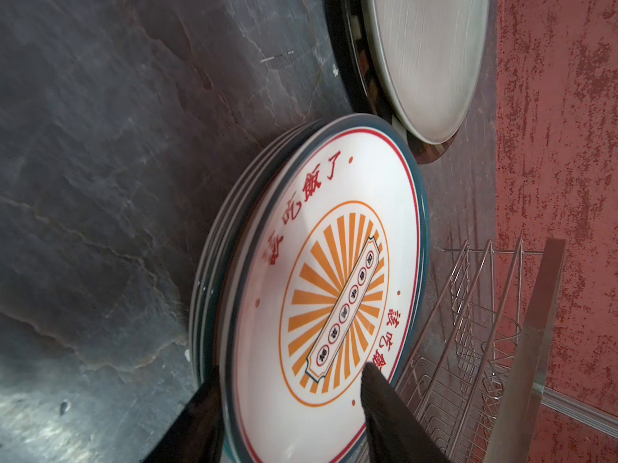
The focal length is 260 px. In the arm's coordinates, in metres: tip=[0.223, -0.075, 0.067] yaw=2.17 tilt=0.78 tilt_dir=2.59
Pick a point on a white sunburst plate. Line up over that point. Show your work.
White sunburst plate: pixel (325, 285)
Where the gripper would land: (258, 352)
Offset right in the picture ≈ 0.049 m
Offset up in the picture ≈ 0.013 m
Picture right, in the arm's axes = (cos(yaw), sin(yaw)) = (cos(2.17), sin(2.17)) = (-0.564, 0.826)
Picture up, in the arm's axes = (-sin(yaw), cos(yaw)) = (-0.826, -0.564)
Move = offset right × picture right + offset up × picture up = 0.049 × (-0.564, 0.826) + 0.013 × (-0.826, -0.564) = (-0.038, 0.033) m
Target = tip + move = (0.223, -0.075) + (-0.038, 0.033) = (0.185, -0.042) m
Distance to move = √((-0.038)² + 0.033²) = 0.050 m
Lined up to begin with (within 0.02 m)? 0.050 ≥ 0.02, so no
